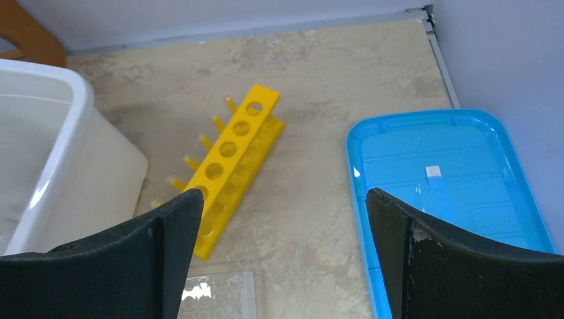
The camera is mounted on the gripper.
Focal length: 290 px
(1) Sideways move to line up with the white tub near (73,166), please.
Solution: Left 21.5 cm
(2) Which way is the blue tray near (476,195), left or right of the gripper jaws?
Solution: Right
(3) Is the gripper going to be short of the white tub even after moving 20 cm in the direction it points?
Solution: Nope
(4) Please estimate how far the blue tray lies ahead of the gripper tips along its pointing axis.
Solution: 13.1 cm
